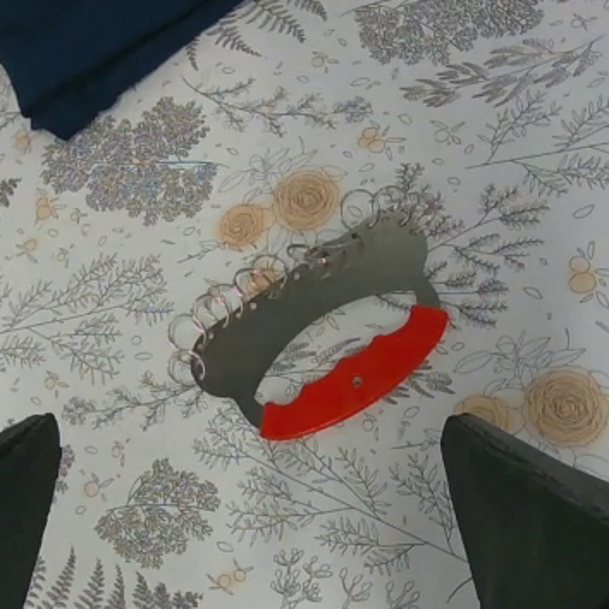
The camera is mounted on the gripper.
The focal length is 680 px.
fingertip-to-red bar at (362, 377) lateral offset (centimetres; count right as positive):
5.7
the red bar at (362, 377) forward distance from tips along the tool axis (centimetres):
13.5
